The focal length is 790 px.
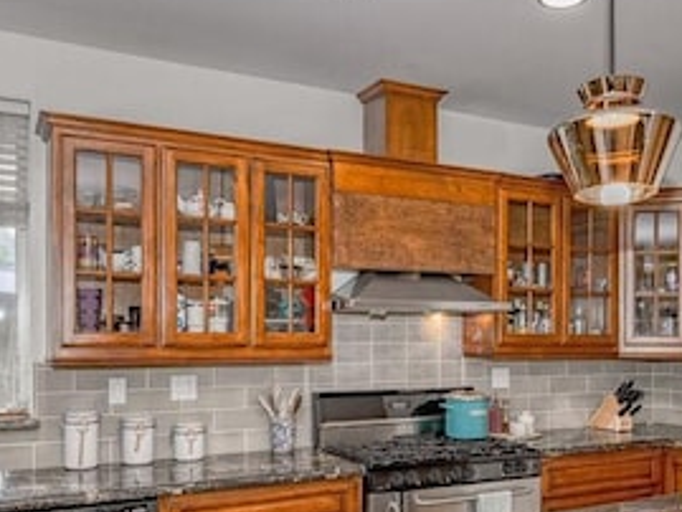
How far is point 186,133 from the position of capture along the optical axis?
3.46 meters

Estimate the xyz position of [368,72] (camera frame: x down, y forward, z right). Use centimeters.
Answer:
(-84, 381, 15)

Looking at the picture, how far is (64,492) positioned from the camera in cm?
283

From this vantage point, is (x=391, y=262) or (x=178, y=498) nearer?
(x=178, y=498)

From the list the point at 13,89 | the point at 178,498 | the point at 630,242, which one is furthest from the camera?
the point at 630,242

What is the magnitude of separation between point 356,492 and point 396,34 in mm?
1899

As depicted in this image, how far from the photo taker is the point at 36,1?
3.18 meters

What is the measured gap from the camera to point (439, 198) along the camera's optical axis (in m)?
3.92

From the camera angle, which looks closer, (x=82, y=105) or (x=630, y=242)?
(x=82, y=105)

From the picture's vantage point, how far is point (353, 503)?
325 centimetres

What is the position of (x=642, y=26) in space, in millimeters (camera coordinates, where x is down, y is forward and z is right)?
(-906, 3176, 1214)

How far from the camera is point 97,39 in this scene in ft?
11.7

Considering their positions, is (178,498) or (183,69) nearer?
(178,498)

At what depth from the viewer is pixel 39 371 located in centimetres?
341

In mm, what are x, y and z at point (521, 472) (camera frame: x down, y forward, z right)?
(1011, 3540, 842)

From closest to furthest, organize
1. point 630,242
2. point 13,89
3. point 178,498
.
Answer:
point 178,498, point 13,89, point 630,242

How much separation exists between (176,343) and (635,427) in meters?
2.74

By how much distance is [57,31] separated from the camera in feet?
11.4

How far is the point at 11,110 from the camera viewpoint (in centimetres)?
352

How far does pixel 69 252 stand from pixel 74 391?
2.07 ft

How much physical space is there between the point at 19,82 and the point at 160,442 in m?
1.62

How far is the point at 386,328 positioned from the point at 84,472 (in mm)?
1629

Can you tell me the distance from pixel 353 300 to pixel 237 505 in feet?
3.50
